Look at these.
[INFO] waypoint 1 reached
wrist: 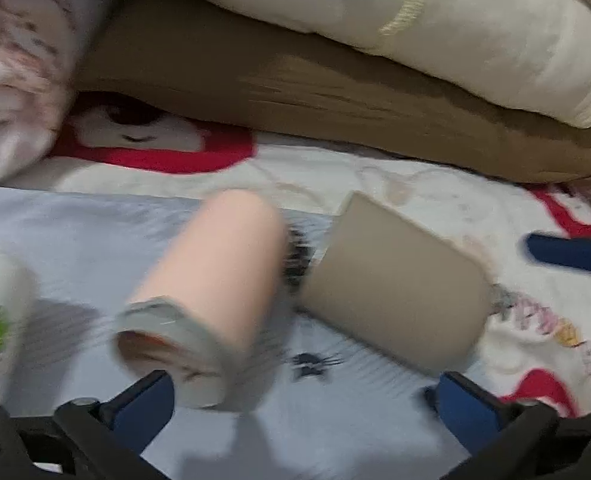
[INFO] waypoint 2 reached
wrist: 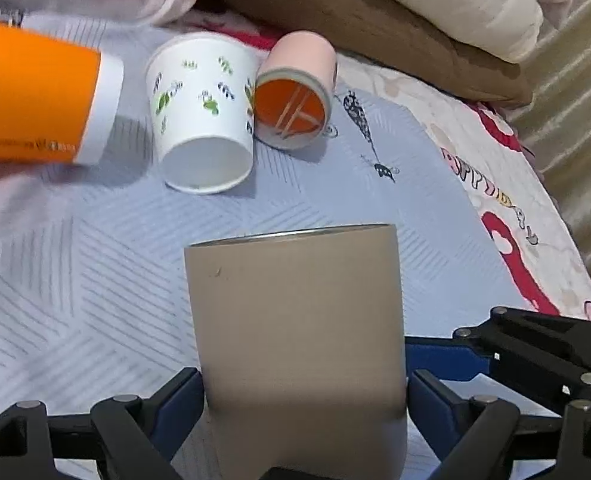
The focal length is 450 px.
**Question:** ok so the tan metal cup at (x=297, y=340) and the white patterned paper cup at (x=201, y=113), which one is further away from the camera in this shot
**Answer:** For the tan metal cup at (x=297, y=340) versus the white patterned paper cup at (x=201, y=113), the deeper object is the white patterned paper cup.

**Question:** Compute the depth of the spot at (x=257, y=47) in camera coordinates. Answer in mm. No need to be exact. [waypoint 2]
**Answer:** Looking through the camera, the spot at (x=257, y=47) is about 433 millimeters away.

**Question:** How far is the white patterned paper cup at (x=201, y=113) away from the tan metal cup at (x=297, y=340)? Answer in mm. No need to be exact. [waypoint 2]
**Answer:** Going straight from the white patterned paper cup at (x=201, y=113) to the tan metal cup at (x=297, y=340) covers 149 millimeters.

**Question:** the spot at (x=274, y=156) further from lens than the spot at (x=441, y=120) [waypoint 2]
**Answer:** no

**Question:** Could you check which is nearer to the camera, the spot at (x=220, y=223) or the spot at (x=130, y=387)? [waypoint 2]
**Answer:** Checking the spot at (x=220, y=223) against the spot at (x=130, y=387), the one with less depth is the spot at (x=130, y=387).

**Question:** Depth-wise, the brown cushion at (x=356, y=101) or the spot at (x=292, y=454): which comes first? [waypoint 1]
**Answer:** The brown cushion at (x=356, y=101) and the spot at (x=292, y=454) differ in depth, and the closer of them is the spot at (x=292, y=454).

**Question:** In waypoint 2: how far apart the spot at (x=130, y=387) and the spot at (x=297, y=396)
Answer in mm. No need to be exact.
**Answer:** The distance separating the spot at (x=130, y=387) and the spot at (x=297, y=396) is roughly 92 millimeters.

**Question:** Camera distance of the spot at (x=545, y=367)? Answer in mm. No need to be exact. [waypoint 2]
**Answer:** The spot at (x=545, y=367) appears at a camera distance of 142 millimeters.

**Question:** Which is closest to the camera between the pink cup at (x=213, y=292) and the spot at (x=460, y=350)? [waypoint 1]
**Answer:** Measured from the camera, the closer of the pink cup at (x=213, y=292) and the spot at (x=460, y=350) is the pink cup at (x=213, y=292).

